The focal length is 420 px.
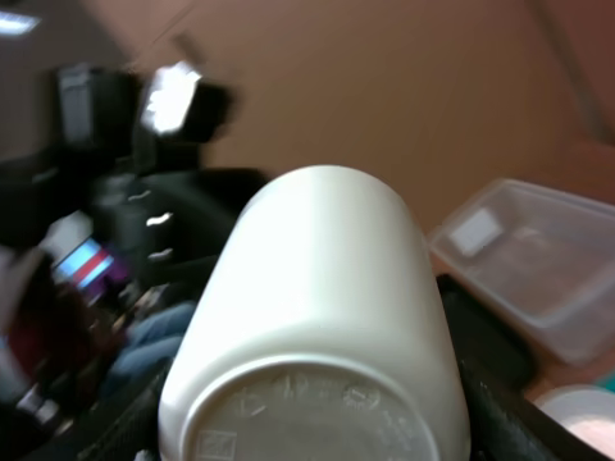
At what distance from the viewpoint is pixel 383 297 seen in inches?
3.18

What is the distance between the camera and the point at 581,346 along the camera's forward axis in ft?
1.565

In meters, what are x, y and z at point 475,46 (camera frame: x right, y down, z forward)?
(0.337, -0.367, 0.818)

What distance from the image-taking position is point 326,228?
9.8 centimetres

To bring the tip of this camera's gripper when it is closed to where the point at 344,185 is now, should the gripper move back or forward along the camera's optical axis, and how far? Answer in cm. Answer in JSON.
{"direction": "forward", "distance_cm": 2.3}

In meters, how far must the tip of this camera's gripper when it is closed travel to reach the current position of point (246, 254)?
0.033

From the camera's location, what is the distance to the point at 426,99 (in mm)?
848

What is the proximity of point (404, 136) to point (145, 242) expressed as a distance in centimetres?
72.6

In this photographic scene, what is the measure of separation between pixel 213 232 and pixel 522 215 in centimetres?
67.8

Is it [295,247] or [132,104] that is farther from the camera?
[132,104]

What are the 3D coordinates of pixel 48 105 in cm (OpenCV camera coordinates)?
(-18.2, -8.8, 29.3)

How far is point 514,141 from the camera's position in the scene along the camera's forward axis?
883 millimetres

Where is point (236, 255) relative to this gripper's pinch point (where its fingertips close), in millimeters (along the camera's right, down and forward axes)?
(-19, -28, 6)

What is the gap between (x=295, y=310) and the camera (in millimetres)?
75

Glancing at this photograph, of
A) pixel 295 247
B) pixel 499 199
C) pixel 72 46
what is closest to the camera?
pixel 295 247

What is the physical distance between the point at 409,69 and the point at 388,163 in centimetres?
19.2

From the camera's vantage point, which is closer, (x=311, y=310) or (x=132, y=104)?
(x=311, y=310)

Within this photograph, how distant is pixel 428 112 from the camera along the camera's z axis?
33.74 inches

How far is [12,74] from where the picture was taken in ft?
10.884

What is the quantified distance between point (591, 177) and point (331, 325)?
2.818 ft

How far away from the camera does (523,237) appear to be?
74.1cm

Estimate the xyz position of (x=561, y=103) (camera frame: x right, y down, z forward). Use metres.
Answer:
(0.538, -0.270, 0.860)

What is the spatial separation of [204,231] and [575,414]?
43.8cm

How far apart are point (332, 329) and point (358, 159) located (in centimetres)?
83.6

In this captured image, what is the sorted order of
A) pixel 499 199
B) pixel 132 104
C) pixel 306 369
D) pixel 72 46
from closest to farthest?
pixel 306 369 → pixel 132 104 → pixel 499 199 → pixel 72 46

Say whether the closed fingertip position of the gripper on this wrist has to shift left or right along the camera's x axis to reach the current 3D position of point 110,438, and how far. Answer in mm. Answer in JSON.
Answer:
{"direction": "left", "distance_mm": 31}

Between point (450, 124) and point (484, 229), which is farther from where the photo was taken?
point (450, 124)
